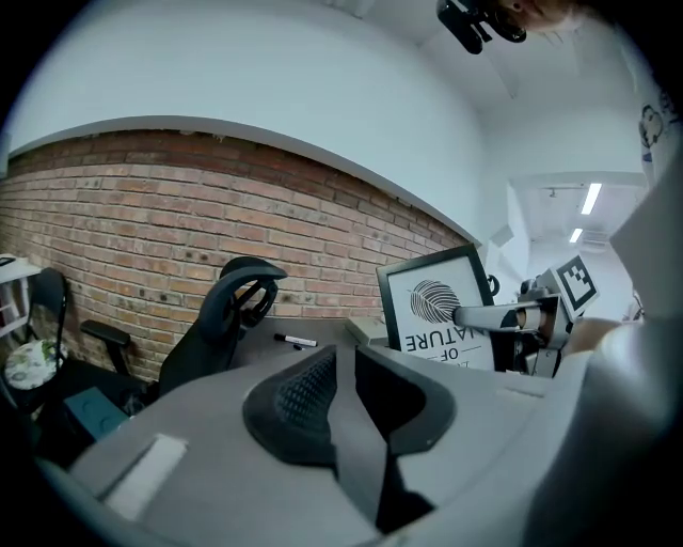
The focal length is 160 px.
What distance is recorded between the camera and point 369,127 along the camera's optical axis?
0.542 m

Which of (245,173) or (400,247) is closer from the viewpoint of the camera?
(245,173)

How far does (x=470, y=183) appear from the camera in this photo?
3.162ft

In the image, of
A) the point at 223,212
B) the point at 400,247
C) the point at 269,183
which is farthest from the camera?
the point at 400,247

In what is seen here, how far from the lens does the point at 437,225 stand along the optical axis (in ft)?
3.325

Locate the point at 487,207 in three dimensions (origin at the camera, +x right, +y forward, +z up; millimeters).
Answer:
(1299, 1131, 574)

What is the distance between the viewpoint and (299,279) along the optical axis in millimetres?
650

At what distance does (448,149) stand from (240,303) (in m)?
1.362

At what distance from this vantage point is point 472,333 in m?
0.168

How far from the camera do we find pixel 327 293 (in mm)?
717

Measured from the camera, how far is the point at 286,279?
626 mm

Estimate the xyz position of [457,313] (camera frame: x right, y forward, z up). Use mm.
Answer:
(140, 174, -54)

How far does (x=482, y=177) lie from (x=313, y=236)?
5.423 ft

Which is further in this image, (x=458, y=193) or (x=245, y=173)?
(x=458, y=193)

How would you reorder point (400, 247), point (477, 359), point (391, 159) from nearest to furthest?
1. point (477, 359)
2. point (391, 159)
3. point (400, 247)

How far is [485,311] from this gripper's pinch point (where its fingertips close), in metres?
0.160

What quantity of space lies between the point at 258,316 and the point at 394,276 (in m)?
0.318

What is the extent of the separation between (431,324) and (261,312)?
1.170ft

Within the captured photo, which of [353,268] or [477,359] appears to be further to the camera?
[353,268]

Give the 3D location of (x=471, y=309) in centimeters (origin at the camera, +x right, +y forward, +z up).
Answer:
(15.1, 16.2, -4.7)

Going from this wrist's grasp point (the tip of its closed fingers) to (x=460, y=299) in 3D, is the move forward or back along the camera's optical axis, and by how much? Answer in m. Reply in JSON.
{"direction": "forward", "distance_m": 0.076}

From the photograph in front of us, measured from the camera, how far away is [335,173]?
0.648m

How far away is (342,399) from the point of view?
29.6 centimetres

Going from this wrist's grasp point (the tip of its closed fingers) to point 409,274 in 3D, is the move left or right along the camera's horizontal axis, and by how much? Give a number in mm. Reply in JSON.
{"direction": "right", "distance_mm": 85}

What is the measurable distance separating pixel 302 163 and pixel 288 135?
158 mm

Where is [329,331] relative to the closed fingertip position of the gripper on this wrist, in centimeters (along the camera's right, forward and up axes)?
(-7.0, 49.9, -18.9)

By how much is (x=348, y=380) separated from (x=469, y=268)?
36.5 centimetres
